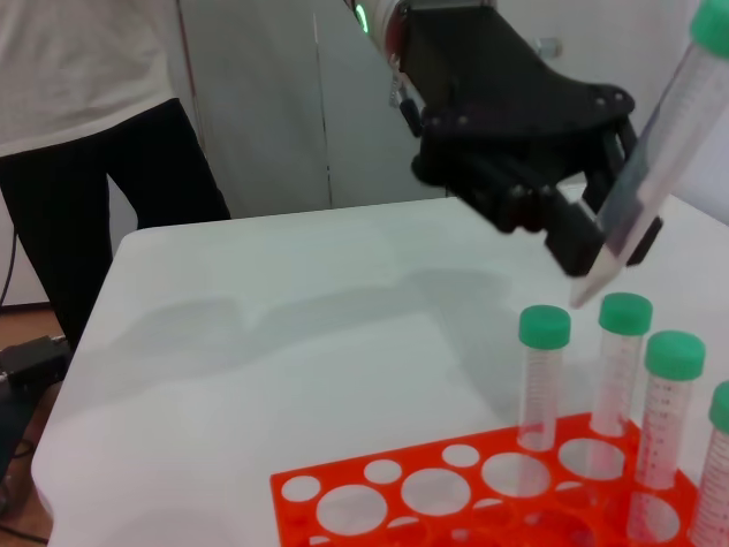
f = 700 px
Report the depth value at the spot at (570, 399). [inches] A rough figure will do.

18 in.

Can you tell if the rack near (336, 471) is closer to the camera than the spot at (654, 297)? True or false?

True.

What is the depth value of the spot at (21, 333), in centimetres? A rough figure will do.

230 cm.

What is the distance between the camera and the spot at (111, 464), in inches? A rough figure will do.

16 in.

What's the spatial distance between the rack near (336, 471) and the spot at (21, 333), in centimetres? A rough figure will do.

227 cm.

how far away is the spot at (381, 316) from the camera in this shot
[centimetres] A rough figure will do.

57 cm.

